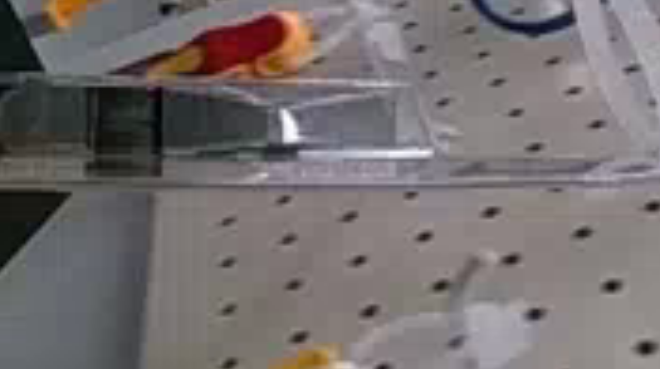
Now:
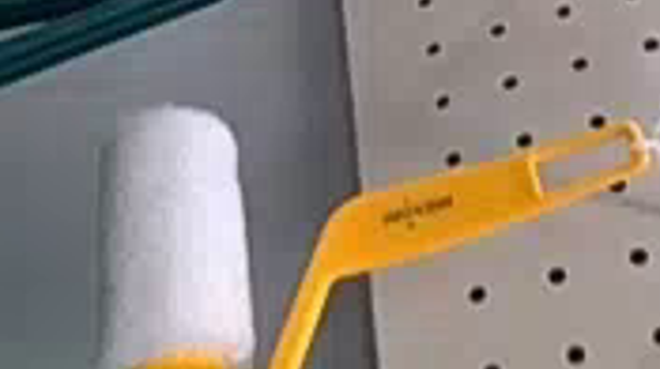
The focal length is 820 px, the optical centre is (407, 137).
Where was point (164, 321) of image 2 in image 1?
out of view
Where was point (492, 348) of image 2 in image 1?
out of view
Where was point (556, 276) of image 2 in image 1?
out of view
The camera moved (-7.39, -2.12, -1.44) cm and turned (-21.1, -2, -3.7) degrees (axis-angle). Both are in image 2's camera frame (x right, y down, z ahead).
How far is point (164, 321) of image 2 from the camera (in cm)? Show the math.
In image 1: out of view, so can't triangulate
Depth ≈ 20.8 cm
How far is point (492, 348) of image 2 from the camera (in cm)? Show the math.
In image 1: out of view, so can't triangulate
Depth ≈ 28.1 cm
